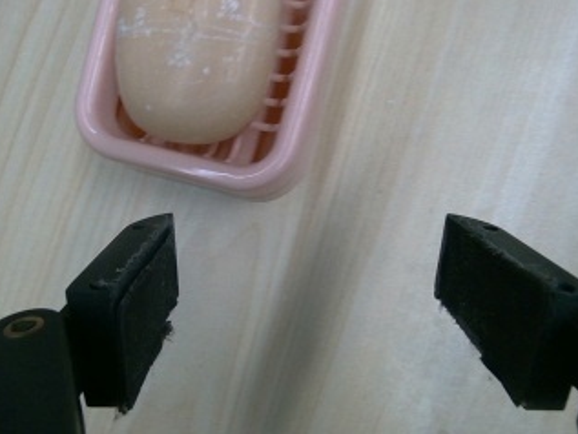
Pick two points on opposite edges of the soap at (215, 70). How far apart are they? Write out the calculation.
Real size ~ 5.3 cm
Opposite edges: (117, 70), (272, 70)
Apparent size = 272 - 117 = 155 px
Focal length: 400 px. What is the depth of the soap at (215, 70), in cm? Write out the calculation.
Distance from the camera = focal length * real size / apparent size = 400 * 5.3 / 155 = 13.7 cm
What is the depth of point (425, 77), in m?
0.159
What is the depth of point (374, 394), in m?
0.158
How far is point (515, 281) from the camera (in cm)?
7.4
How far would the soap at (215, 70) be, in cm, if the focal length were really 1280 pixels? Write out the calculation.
Distance from the camera = focal length * real size / apparent size = 1280 * 5.3 / 155 = 43.8 cm
